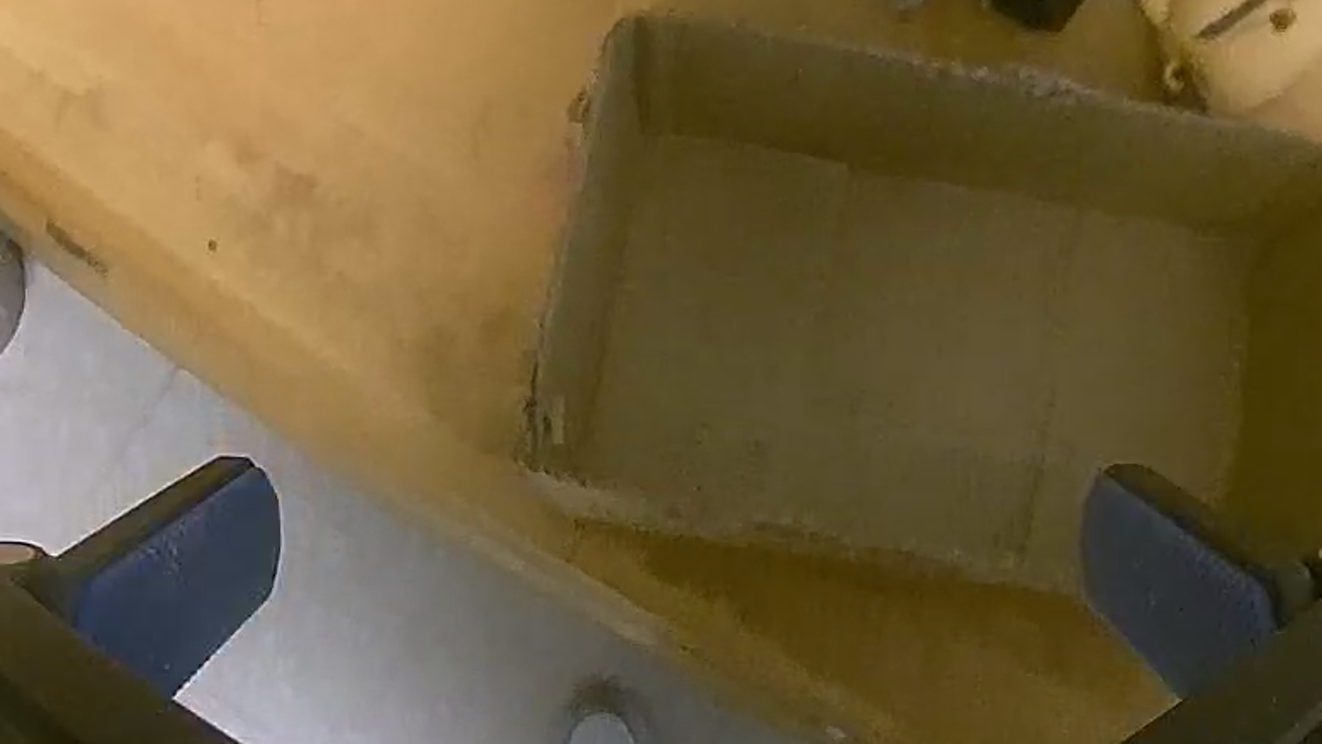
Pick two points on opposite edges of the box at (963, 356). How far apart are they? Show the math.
Physical span ≈ 14.7 cm
Edges: (930, 565), (1008, 73)
Span in pixels = √((1008 - 930)² + (565 - 73)²) = 498 px
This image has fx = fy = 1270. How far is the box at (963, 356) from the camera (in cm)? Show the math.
Depth = focal length × physical span / span in pixels = 1270 × 14.7 / 498 = 37.5 cm
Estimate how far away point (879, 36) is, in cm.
43.3
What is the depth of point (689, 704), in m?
1.020
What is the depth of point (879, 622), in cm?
35.9
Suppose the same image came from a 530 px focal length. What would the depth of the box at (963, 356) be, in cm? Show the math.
Depth = focal length × physical span / span in pixels = 530 × 14.7 / 498 = 15.6 cm
